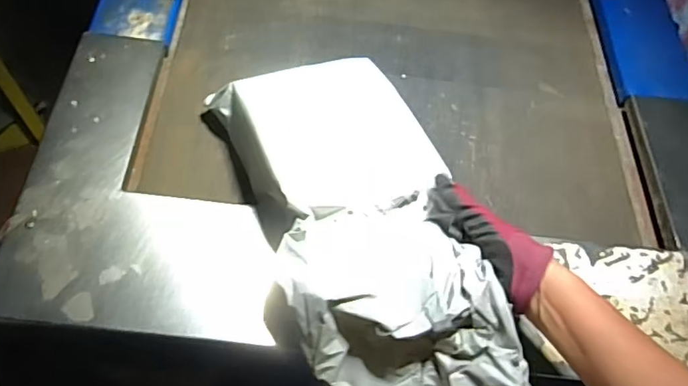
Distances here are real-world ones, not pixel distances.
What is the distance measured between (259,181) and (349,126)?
11.6cm

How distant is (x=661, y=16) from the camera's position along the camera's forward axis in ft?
2.820

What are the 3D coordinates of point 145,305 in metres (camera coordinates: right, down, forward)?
(-0.200, 0.113, 0.517)

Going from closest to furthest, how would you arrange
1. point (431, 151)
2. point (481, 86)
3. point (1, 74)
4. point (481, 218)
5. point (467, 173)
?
point (481, 218)
point (431, 151)
point (467, 173)
point (481, 86)
point (1, 74)

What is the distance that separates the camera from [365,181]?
54.5 cm

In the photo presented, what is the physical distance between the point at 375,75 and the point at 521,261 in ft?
0.911

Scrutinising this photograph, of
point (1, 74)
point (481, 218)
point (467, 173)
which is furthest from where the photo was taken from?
point (1, 74)

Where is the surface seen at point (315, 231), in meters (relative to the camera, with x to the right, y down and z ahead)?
(-0.029, 0.038, 0.517)

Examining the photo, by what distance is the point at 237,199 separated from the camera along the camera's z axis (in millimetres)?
625

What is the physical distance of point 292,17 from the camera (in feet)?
2.584

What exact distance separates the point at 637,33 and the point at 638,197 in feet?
0.897

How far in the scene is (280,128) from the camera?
1.869 ft

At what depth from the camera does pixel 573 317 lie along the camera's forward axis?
0.450m

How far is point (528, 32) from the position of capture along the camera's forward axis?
2.754 ft

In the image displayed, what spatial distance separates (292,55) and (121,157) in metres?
0.291

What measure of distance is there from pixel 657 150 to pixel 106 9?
2.427 feet

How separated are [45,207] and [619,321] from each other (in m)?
0.555

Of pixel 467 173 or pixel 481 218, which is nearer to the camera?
pixel 481 218

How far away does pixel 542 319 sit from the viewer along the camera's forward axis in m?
0.472

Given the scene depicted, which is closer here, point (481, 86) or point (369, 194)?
point (369, 194)

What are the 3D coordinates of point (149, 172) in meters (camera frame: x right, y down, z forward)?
(-0.236, -0.025, 0.628)

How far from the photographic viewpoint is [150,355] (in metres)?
1.169

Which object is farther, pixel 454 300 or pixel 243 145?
pixel 243 145
